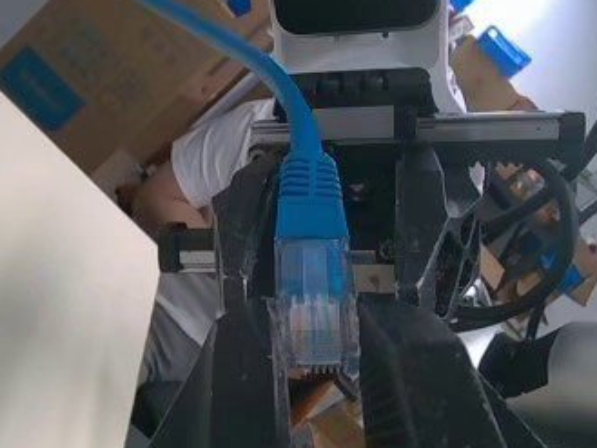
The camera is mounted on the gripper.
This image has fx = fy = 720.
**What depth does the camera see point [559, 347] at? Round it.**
33 centimetres

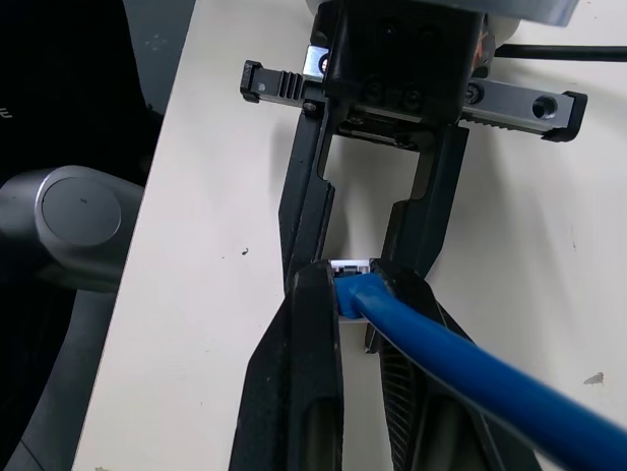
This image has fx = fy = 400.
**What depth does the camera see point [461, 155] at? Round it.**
12 centimetres

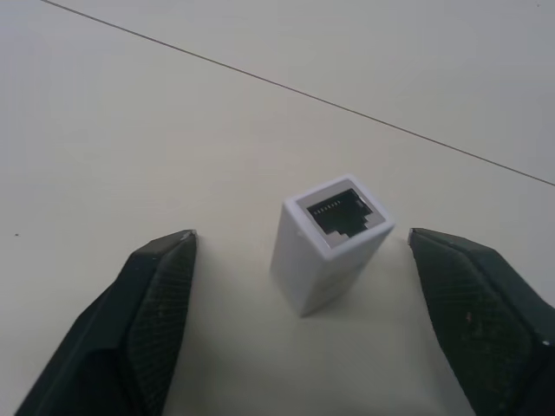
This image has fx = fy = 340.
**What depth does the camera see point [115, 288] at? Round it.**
6 centimetres

